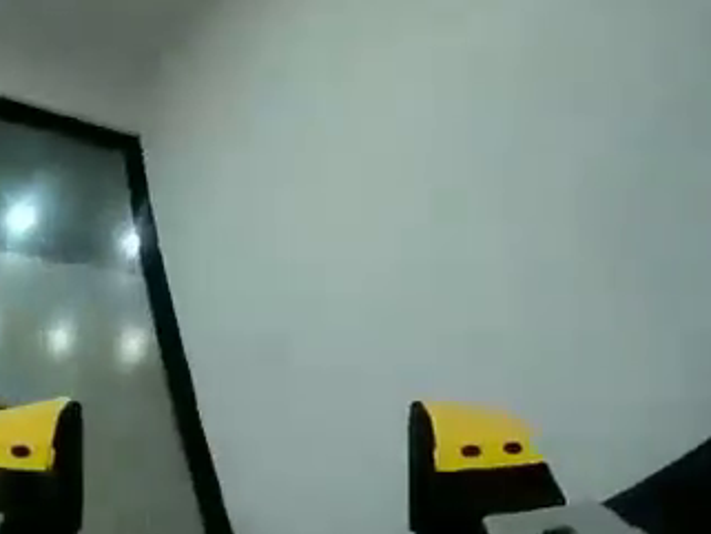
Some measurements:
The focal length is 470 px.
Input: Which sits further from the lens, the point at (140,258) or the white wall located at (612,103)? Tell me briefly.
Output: The point at (140,258), I'd say.
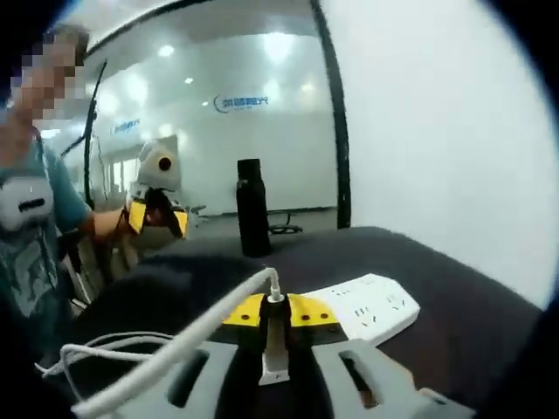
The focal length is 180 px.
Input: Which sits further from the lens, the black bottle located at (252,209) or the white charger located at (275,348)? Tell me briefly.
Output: The black bottle, I'd say.
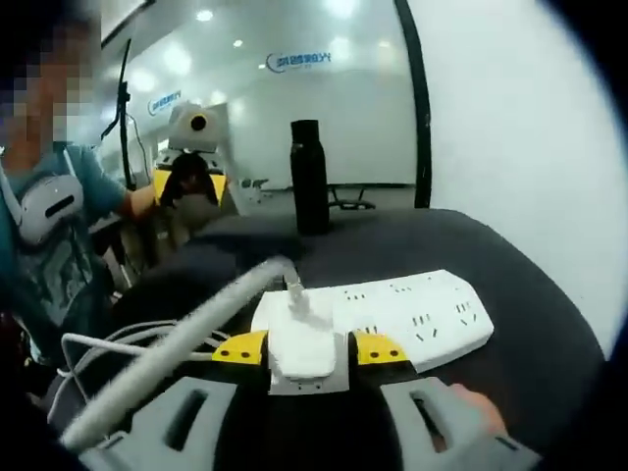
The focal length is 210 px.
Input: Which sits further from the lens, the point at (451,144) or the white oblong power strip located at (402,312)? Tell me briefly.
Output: The point at (451,144), I'd say.
